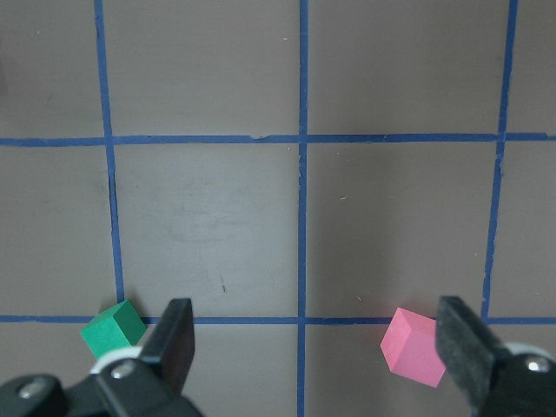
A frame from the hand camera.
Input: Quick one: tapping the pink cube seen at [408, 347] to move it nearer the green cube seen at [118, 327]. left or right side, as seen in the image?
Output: right
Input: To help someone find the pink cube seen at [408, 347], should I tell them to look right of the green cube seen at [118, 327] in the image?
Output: yes
